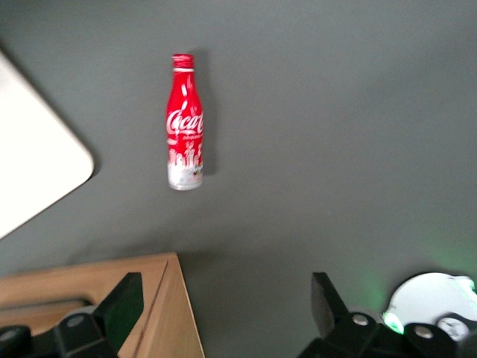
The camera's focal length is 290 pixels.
The true width of the bottle is 5.0 centimeters.
